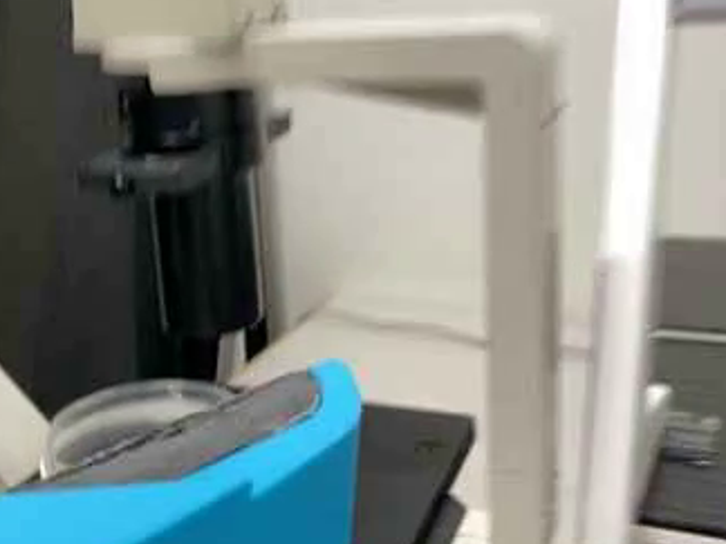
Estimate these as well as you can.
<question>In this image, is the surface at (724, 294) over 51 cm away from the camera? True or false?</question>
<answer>True</answer>
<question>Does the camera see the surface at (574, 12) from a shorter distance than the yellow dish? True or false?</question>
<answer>Not visible</answer>
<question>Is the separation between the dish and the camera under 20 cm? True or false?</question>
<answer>False</answer>
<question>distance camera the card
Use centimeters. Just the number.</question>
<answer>Not in view</answer>
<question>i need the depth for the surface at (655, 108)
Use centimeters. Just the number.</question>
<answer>42</answer>
